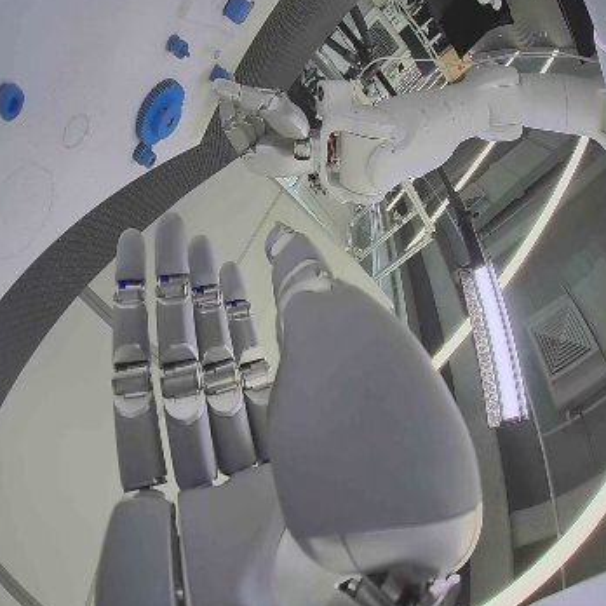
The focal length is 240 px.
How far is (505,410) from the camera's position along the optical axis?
1.488 feet

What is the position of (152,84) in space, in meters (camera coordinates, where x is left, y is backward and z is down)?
(0.142, -0.163, -0.171)

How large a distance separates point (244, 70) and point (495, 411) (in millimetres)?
821

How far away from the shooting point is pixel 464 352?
87.34 inches

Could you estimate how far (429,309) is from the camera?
2746mm

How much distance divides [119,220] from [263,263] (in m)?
1.33

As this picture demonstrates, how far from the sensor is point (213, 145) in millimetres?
447

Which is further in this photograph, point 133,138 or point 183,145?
point 183,145

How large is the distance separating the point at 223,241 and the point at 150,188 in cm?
120.6

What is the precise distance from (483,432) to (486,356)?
6.963 feet

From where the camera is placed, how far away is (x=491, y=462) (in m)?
1.73

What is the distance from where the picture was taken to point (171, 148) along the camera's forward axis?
289mm

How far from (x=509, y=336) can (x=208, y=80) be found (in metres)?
0.80

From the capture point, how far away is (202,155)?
0.43 meters

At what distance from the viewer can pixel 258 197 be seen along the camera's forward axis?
58.27 inches

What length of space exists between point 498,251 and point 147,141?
12.163 feet

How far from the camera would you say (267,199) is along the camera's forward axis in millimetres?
1522

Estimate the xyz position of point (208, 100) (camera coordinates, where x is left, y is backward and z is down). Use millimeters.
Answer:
(137, -285, -242)

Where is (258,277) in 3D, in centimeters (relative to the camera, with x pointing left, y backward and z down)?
(29.9, -157.2, -13.7)
